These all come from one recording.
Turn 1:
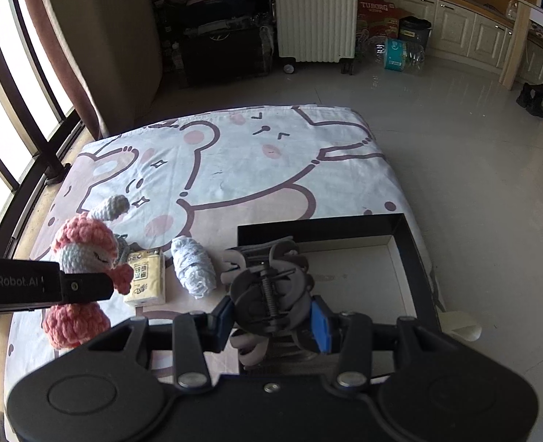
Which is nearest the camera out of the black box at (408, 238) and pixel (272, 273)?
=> pixel (272, 273)
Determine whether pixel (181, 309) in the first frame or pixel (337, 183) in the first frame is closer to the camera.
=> pixel (181, 309) in the first frame
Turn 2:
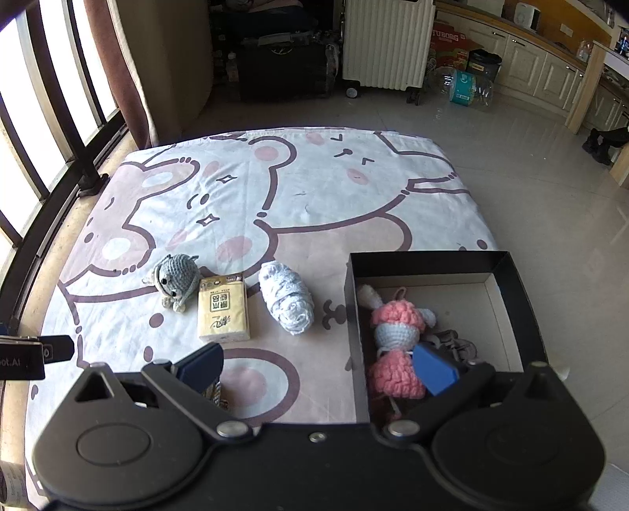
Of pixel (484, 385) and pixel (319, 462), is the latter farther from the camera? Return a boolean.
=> False
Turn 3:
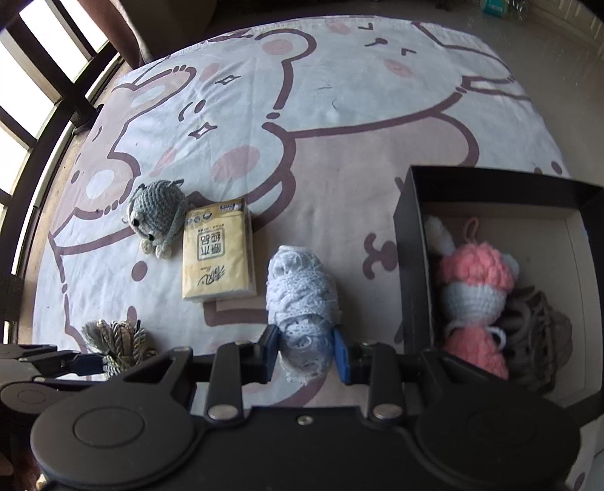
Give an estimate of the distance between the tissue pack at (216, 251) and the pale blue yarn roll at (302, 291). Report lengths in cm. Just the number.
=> 7.6
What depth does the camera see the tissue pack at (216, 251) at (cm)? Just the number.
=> 16.8
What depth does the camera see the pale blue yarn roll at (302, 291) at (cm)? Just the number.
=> 13.4
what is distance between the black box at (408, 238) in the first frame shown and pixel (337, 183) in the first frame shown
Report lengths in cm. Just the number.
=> 15.8
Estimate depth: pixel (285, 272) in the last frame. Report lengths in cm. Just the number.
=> 14.3
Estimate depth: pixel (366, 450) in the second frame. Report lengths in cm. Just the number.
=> 4.7
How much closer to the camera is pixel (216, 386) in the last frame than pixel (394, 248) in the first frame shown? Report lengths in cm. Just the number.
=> 22.5
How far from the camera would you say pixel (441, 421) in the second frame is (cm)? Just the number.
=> 5.2
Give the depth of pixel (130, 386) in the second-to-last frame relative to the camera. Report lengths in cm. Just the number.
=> 6.6
